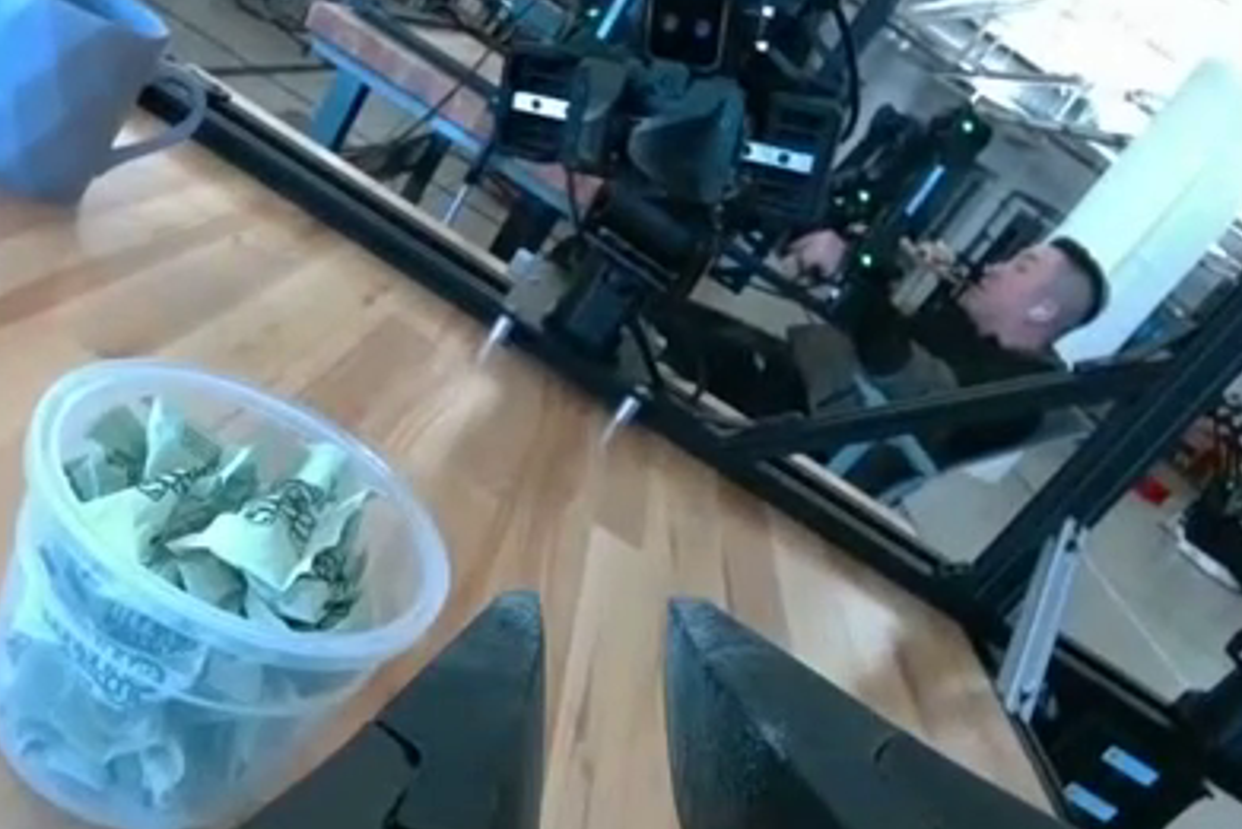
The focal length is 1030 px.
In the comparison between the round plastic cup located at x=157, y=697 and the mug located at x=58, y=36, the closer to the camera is the round plastic cup.
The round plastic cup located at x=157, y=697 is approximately 80 mm in width.
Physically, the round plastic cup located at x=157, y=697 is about 120 mm in length.
